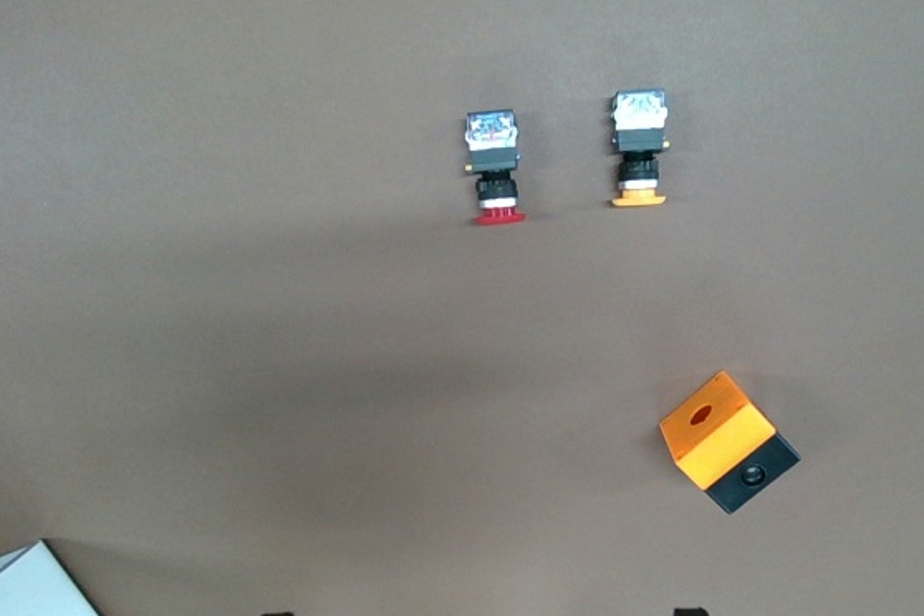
* **grip width for the orange block located at (716, 428):** 7.1cm
* **distance from camera to the orange block located at (716, 428):** 48.0cm
